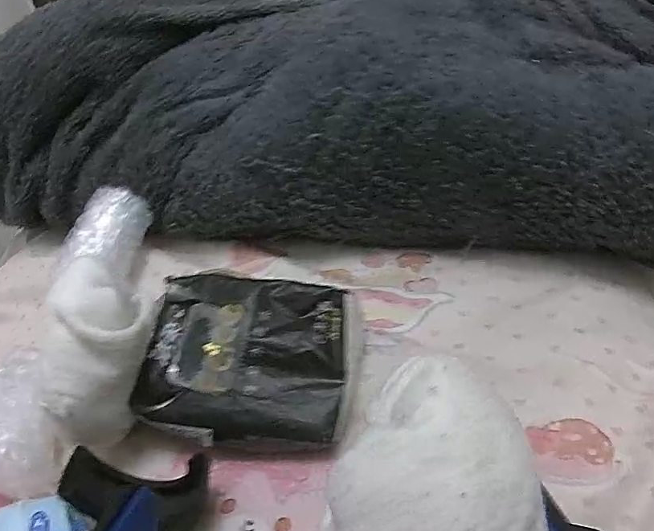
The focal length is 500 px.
Depth estimate for the dark grey fleece blanket at column 452, row 85, please. Report lengths in metres. Return JSON. Answer: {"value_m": 0.175}
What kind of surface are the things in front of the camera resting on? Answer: They are resting on a pale pink cloth with printed patterns, which looks like a bed sheet.
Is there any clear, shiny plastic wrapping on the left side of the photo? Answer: Yes, there is.
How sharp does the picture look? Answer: It is rather soft and slightly blurry, so the fine details are hard to make out.
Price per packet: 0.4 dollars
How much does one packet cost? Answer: 0.4 dollars
Can you measure the dark grey fleece blanket at column 452, row 85 to the black packet at column 251, row 358, in metres? Return JSON. Answer: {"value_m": 0.123}
